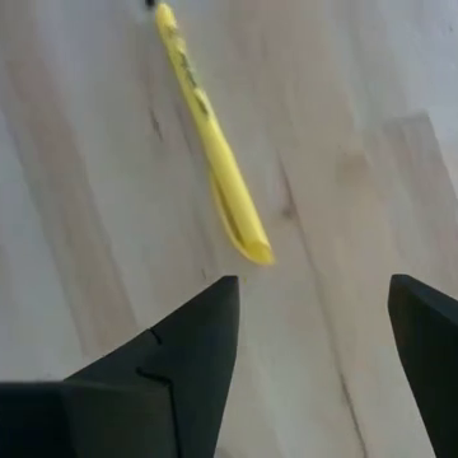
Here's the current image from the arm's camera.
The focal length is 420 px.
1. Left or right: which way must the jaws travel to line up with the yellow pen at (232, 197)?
Hmm, left.
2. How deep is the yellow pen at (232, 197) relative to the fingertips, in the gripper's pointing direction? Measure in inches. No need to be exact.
4 in from the fingertips.
